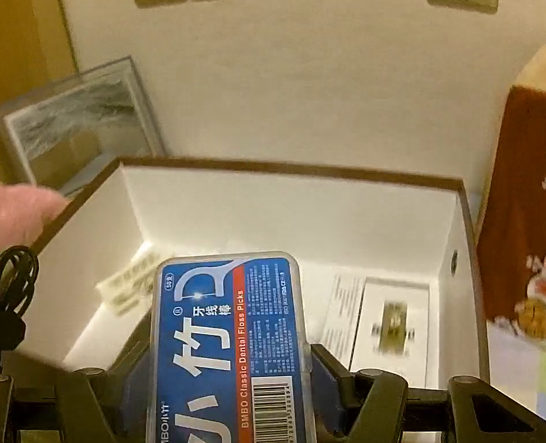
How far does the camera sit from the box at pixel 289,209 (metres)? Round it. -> Approx. 0.41 m
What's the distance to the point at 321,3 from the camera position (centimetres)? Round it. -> Approx. 46 cm
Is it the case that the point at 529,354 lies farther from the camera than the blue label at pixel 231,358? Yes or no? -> Yes
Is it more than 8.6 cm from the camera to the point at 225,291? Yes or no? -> Yes
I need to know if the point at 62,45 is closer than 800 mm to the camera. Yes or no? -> Yes
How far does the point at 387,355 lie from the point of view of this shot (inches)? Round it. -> Approx. 12 in
